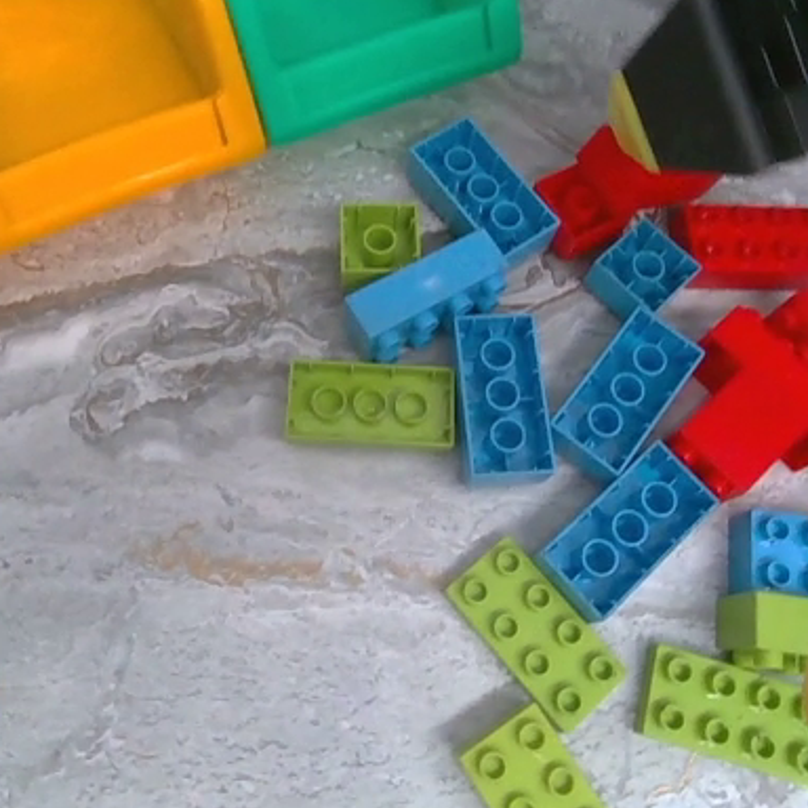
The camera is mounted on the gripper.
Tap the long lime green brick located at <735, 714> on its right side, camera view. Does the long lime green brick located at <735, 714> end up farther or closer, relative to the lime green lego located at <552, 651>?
closer
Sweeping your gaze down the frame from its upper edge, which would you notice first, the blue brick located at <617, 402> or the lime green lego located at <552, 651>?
the blue brick
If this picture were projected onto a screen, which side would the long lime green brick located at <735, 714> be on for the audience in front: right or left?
right
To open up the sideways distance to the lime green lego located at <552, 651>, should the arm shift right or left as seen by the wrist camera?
left
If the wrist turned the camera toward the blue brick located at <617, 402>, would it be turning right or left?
right
